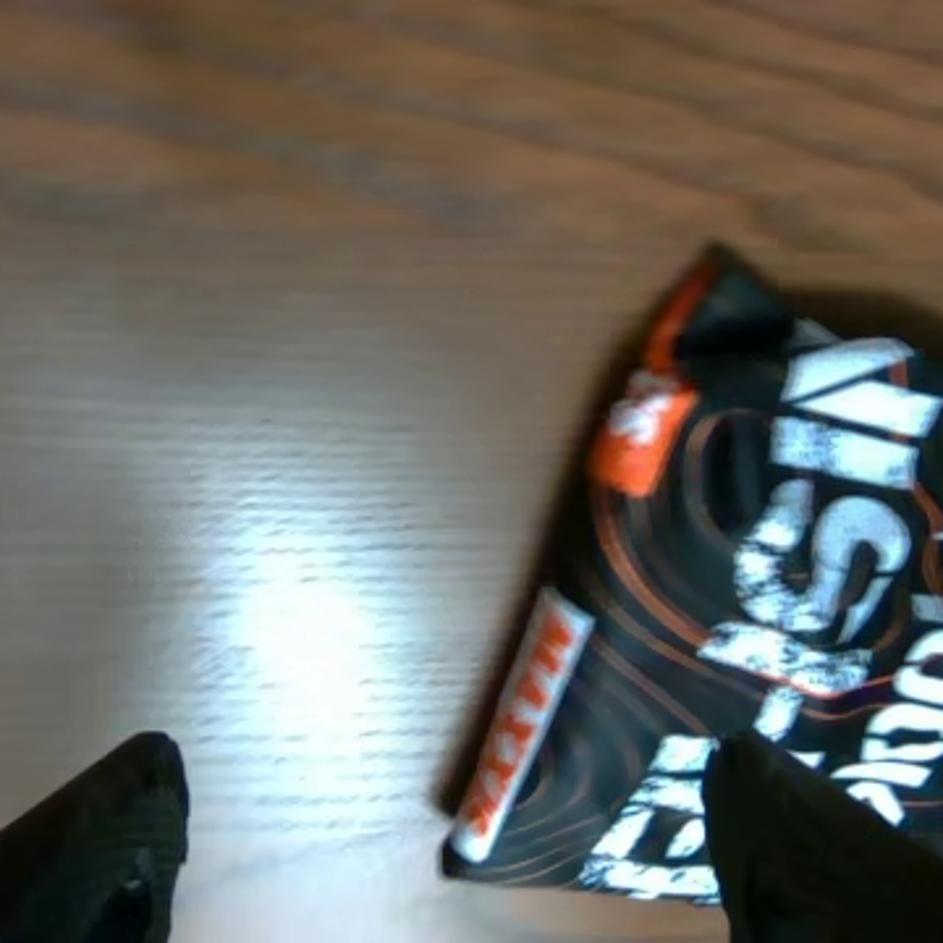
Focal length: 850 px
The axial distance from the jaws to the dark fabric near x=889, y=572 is 0.117m.
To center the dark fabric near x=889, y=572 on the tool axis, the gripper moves 0.116m to the right and 0.049m down.
